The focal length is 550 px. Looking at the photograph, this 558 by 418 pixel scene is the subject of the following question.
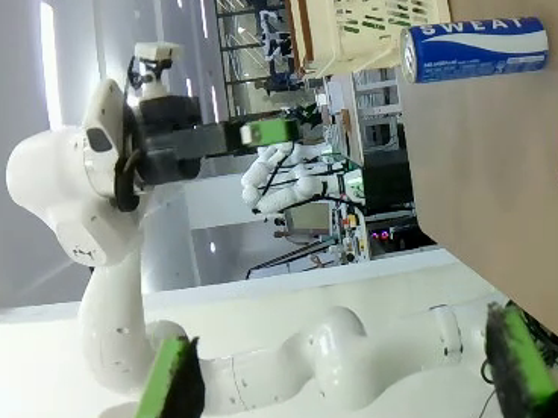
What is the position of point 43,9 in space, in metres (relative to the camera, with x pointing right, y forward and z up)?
(-1.523, 3.058, 1.221)

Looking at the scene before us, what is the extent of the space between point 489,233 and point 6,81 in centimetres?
270.0

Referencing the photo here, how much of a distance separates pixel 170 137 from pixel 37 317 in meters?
1.855

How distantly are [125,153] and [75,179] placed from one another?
6.9 cm

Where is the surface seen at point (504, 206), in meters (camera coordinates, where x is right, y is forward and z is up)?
(0.272, 0.619, 0.001)

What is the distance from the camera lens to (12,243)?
2.545 meters

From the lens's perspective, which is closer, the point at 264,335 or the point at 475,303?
the point at 475,303

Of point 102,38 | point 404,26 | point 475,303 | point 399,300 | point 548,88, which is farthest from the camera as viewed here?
point 102,38

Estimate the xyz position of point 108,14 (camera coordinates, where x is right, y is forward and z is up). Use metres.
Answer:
(-1.461, 4.193, 1.592)

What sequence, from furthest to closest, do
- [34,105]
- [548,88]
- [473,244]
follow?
[34,105] > [473,244] > [548,88]

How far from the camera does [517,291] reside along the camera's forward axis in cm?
61.5

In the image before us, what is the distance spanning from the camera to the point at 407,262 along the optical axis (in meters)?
1.948

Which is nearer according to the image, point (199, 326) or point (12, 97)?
point (199, 326)

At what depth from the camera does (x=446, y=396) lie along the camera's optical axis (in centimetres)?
184.3

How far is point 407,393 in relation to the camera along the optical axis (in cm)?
184.2

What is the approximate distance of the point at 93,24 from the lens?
154.78 inches

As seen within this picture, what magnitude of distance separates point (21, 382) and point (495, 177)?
2129mm

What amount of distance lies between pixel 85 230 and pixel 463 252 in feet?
1.853

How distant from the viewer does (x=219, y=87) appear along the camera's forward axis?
6.106 meters

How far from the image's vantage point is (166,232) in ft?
16.333

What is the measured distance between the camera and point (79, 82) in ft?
11.911

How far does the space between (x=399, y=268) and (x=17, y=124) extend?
7.006 feet

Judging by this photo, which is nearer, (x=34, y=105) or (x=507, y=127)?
(x=507, y=127)
